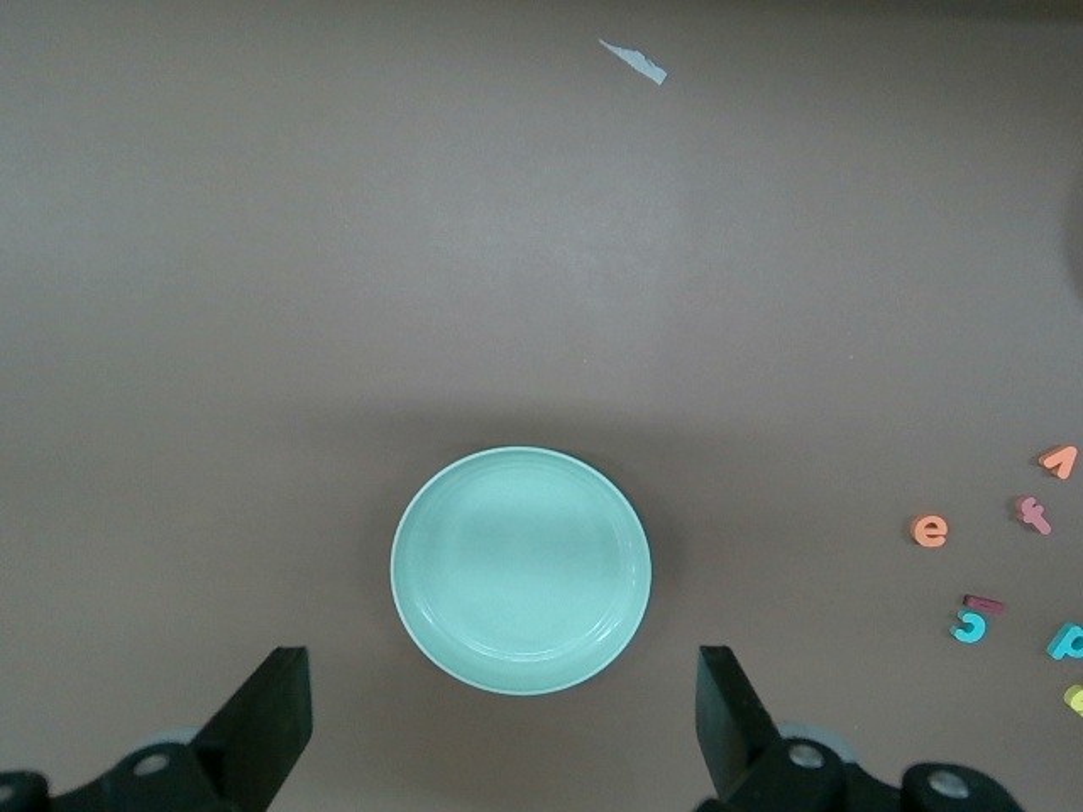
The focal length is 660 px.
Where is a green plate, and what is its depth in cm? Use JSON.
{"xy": [520, 557], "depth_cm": 51.7}
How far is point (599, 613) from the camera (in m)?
0.517
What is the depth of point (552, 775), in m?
0.546
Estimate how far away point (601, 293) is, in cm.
49.1
